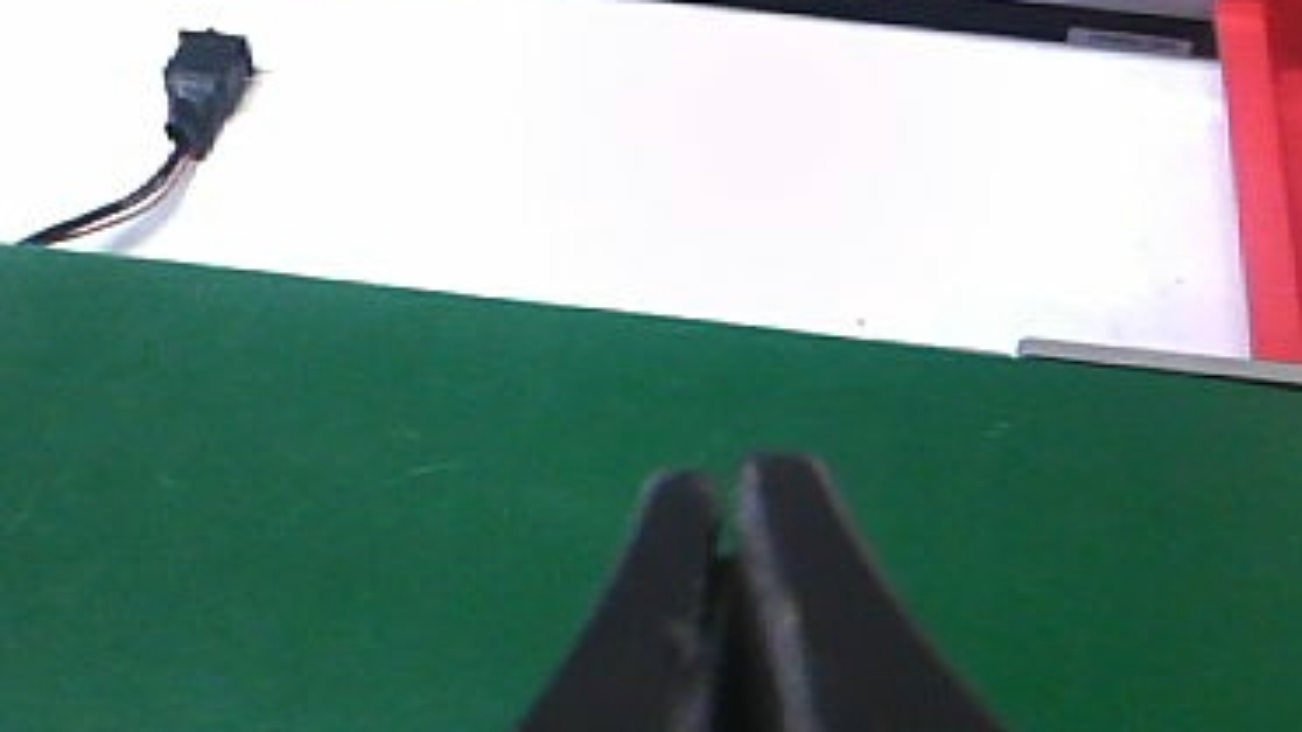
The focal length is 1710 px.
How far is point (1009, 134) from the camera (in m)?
0.501
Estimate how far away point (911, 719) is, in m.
0.081
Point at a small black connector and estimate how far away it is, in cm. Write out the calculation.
Location: (211, 68)
Opposite edges: (171, 139), (227, 37)
Size in pixels = √((227 - 171)² + (139 - 37)²) = 116 px
Physical size ≈ 3.4 cm
Distance = focal length · physical size / size in pixels = 1710 · 3.4 / 116 = 50.1 cm
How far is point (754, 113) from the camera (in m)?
0.504
